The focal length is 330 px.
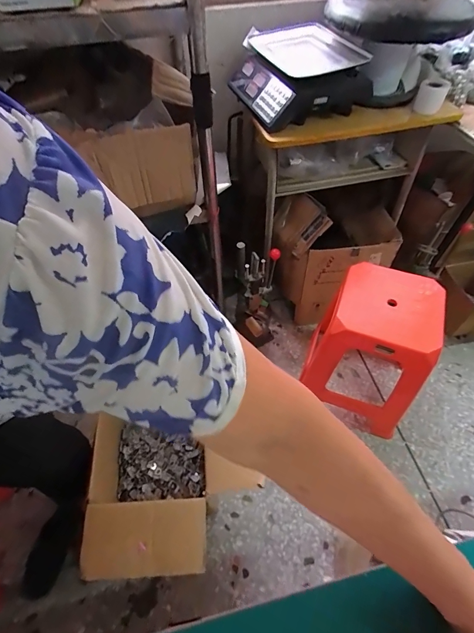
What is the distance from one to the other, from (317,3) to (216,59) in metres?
0.350

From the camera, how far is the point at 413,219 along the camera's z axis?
4.465ft

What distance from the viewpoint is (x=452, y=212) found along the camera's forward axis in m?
1.249

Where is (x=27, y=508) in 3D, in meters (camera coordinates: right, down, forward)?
(-0.666, 0.610, 1.052)

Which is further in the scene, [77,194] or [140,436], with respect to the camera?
[140,436]

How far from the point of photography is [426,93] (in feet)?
3.247

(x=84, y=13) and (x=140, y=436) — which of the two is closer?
(x=84, y=13)

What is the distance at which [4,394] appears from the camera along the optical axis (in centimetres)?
20.8

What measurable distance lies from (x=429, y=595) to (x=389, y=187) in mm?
1209

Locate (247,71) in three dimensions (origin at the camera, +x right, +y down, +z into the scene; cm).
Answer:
(3.3, -74.9, 101.6)

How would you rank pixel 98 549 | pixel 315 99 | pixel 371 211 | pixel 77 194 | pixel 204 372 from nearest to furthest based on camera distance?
pixel 77 194 → pixel 204 372 → pixel 98 549 → pixel 315 99 → pixel 371 211

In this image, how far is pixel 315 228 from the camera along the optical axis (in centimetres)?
110.6

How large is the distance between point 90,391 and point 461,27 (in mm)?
1225

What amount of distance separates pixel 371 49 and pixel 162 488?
1.321m

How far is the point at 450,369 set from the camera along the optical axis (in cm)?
132.8

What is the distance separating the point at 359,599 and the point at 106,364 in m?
0.366

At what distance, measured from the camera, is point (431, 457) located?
113.2cm

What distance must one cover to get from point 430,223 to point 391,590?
4.223ft

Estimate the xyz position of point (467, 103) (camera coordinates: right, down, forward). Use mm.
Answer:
(742, -685, 1068)

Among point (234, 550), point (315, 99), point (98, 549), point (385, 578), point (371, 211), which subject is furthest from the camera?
point (371, 211)

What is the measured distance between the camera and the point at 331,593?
34.3cm

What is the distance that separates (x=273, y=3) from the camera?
100.2 centimetres

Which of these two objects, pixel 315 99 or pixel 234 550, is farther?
pixel 234 550
